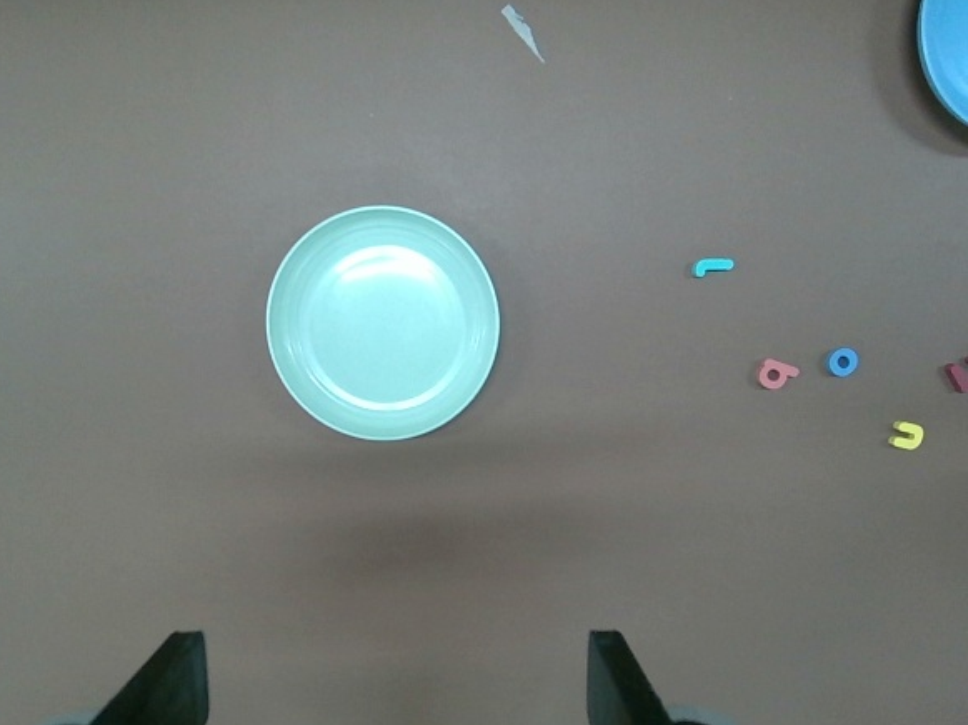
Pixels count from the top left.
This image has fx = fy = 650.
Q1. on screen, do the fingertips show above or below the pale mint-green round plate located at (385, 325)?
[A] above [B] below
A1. [B] below

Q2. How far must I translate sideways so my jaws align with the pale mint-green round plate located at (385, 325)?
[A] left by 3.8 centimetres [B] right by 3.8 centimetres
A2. [A] left by 3.8 centimetres

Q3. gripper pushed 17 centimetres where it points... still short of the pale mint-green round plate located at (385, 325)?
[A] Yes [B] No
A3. [A] Yes

